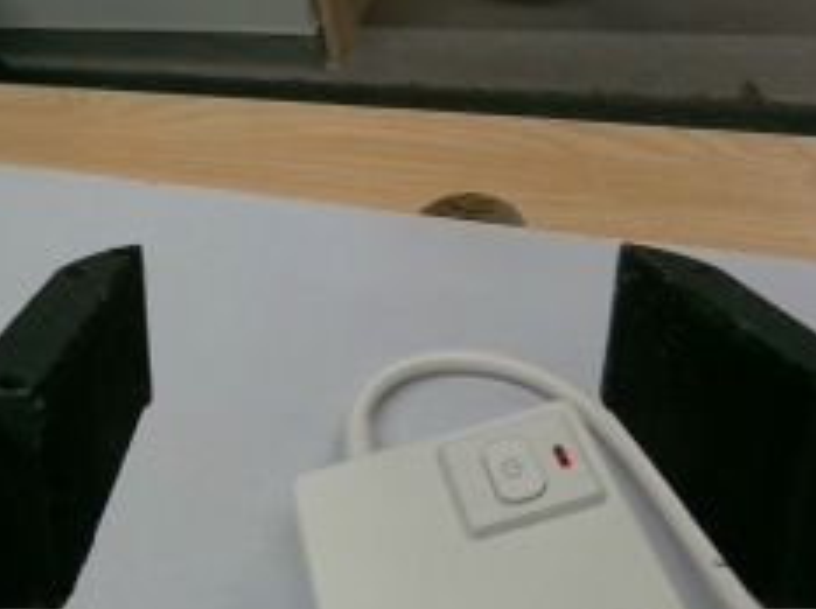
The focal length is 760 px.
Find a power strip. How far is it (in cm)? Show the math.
Location: (474, 540)
Opposite edges: (317, 597), (640, 529)
Apparent size = sqrt((640 - 317)^2 + (597 - 529)^2) = 330 px
Actual size ≈ 8.3 cm
Depth = focal length * actual size / apparent size = 760 * 8.3 / 330 = 19.1 cm
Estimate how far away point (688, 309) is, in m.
0.086
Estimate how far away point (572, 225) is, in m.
0.329
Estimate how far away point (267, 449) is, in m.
0.254
